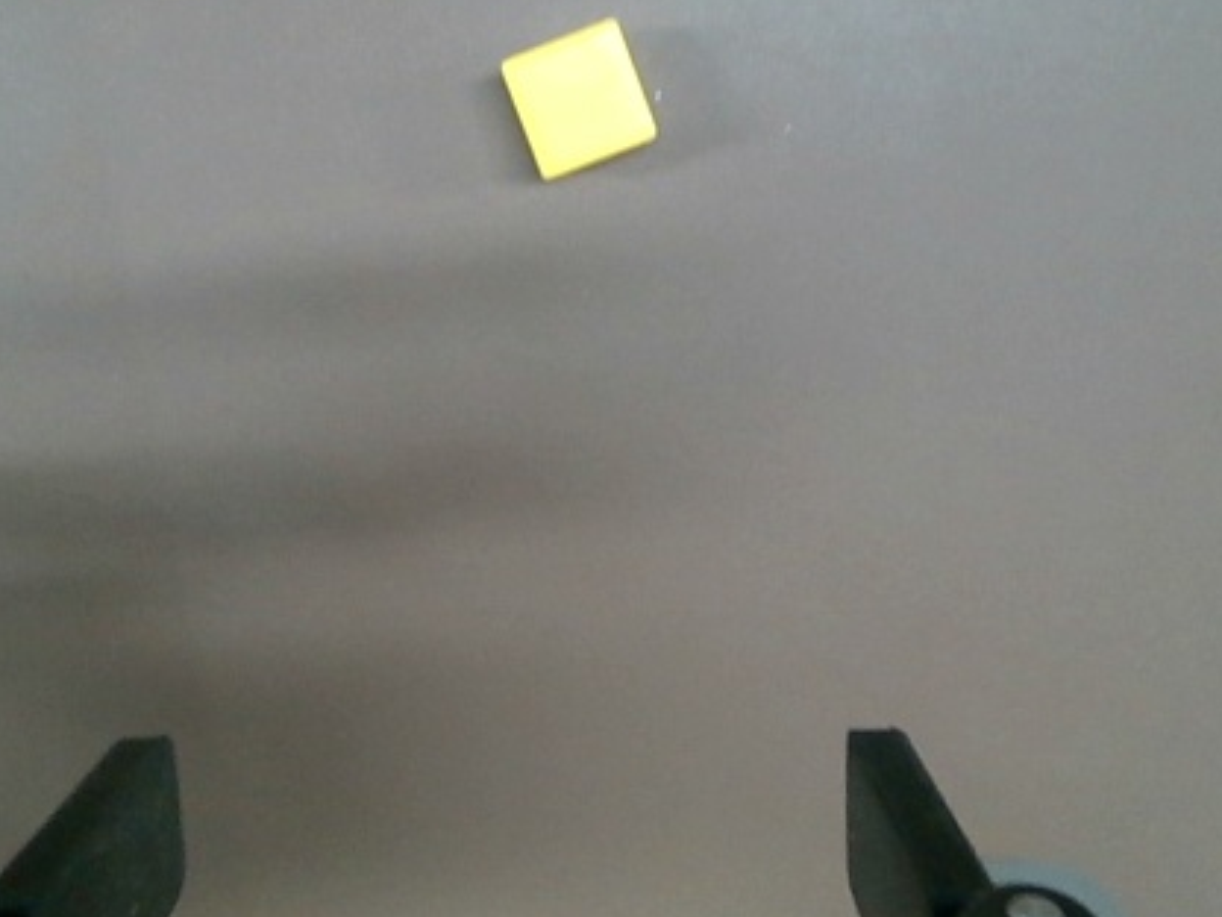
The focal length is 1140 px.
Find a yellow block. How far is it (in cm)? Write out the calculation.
Pixel: (577, 98)
Edge pixels: (556, 38), (603, 159)
Apparent span = sqrt((603 - 556)^2 + (159 - 38)^2) = 130 px
Physical span: about 5.2 cm
Distance = focal length * physical span / apparent span = 1140 * 5.2 / 130 = 45.6 cm
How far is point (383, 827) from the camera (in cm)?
57.4
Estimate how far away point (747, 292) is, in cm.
51.4
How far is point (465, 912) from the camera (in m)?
0.583
